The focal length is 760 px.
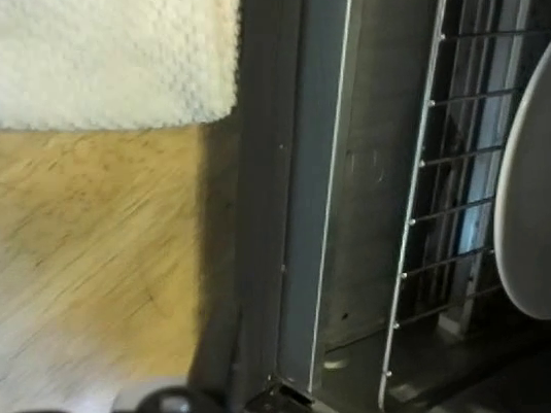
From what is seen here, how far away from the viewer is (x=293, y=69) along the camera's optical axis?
1.014 feet

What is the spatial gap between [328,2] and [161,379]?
18.5 cm

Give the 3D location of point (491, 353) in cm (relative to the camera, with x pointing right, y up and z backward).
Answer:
(11.6, -7.9, -39.8)

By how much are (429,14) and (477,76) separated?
4.4 centimetres

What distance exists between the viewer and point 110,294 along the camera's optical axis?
0.32 meters

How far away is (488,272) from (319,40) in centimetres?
17.5

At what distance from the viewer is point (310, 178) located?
12.79 inches

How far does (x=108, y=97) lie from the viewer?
273mm

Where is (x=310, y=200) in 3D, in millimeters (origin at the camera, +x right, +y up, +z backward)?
(15, 3, -328)

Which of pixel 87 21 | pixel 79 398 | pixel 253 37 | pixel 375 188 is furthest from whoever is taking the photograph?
pixel 375 188

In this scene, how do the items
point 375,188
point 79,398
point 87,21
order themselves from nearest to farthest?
point 87,21
point 79,398
point 375,188

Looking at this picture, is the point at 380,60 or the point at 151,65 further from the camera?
the point at 380,60

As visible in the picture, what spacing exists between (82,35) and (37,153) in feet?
0.16

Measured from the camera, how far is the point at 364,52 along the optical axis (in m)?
0.33

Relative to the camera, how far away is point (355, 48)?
0.30 metres

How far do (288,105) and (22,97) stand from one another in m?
0.11

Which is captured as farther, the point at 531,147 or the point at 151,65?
the point at 531,147

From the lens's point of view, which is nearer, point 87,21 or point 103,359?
point 87,21

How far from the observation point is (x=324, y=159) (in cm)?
31.7

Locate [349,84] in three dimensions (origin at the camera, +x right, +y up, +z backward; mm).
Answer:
(30, 49, -305)

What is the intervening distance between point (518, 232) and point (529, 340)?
0.377ft

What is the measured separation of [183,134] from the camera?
0.32m

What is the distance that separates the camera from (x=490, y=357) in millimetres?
394
